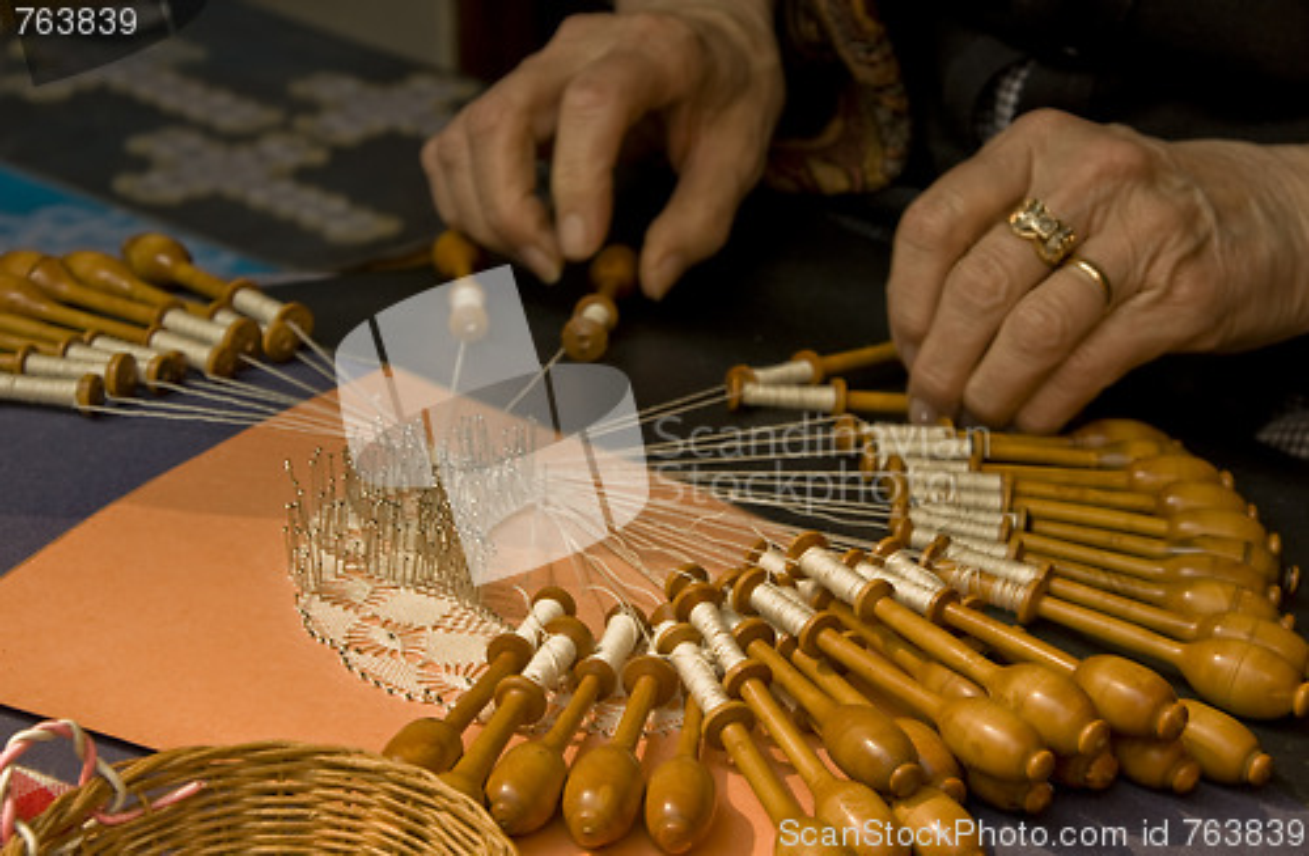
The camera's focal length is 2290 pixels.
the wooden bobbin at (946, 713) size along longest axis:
0.095 m
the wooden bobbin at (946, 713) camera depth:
0.608 m
